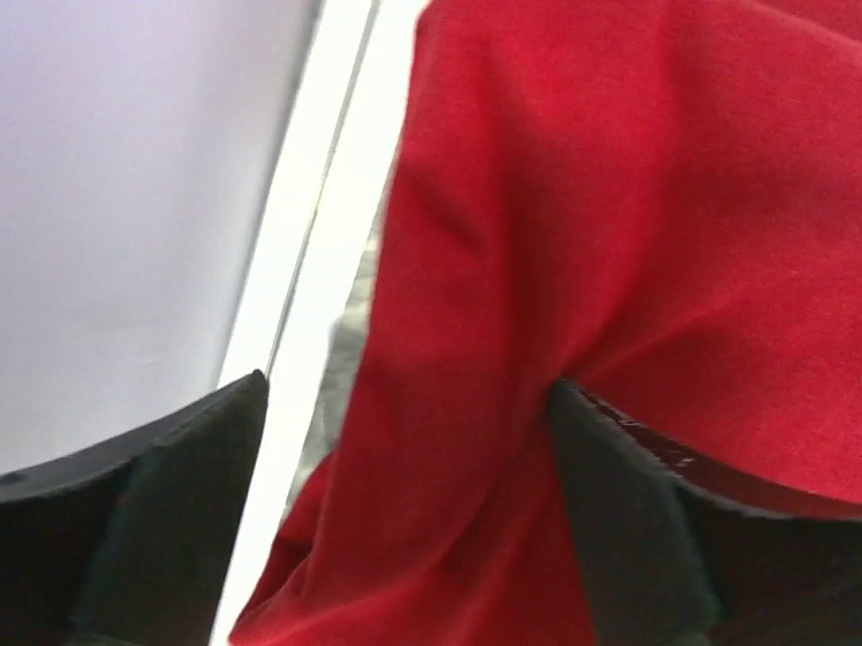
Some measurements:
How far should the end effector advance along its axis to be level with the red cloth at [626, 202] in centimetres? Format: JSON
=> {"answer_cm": 2.5}
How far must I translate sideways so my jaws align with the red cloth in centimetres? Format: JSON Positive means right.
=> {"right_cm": 5.4}
